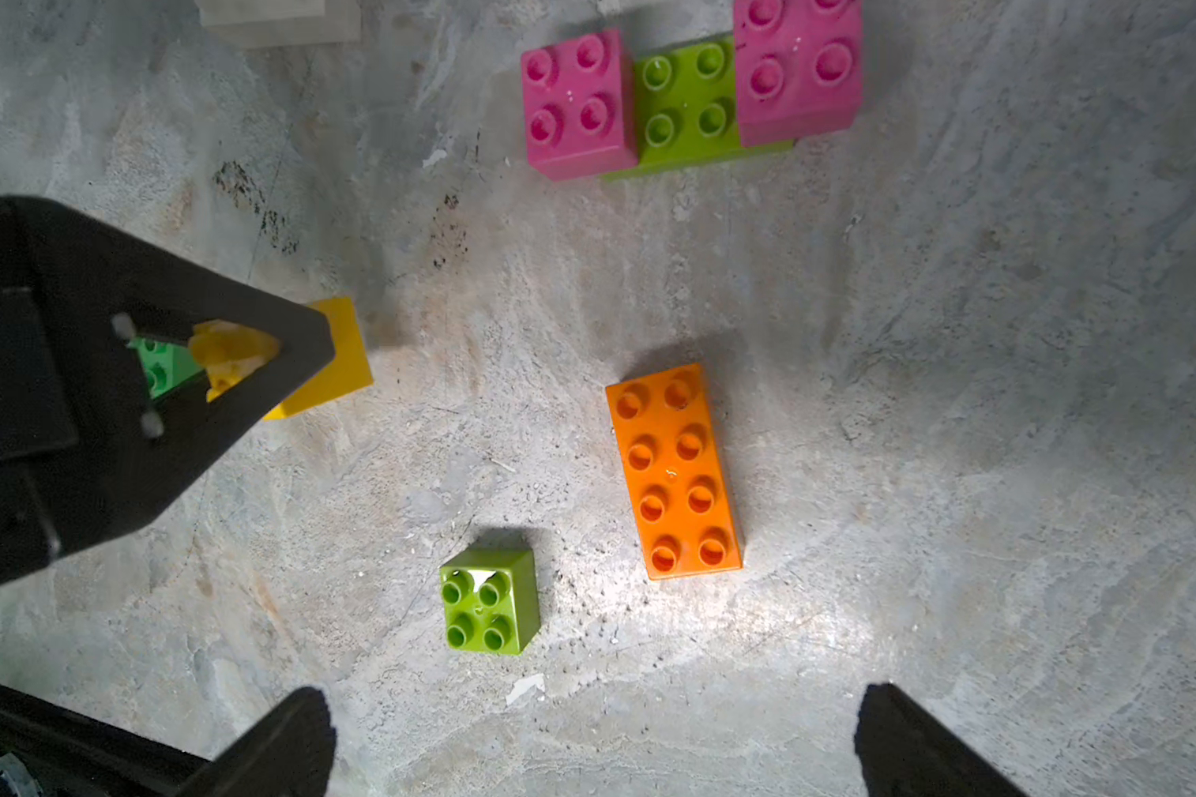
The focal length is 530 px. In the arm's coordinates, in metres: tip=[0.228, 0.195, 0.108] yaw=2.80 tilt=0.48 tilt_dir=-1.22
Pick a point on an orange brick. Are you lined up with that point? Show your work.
Orange brick: at (672, 471)
Where the gripper would land: (671, 551)
Error right in the picture: about 0.000 m
Error up in the picture: about 0.024 m
Picture right, in the arm's axes = (cos(yaw), sin(yaw)) = (cos(2.80), sin(2.80)) = (-0.942, 0.335)
Picture up, in the arm's axes = (-sin(yaw), cos(yaw)) = (-0.335, -0.942)
Move = error right * picture right + error up * picture up = 0.000 * (-0.942, 0.335) + 0.024 * (-0.335, -0.942) = (-0.008, -0.023) m
New position = tip + move = (0.228, 0.195) + (-0.008, -0.023) = (0.220, 0.172) m
Length of the move = sqrt((-0.008)^2 + (-0.023)^2) = 0.024 m
Lined up (within 0.02 m)? 0.024 >= 0.02, so no
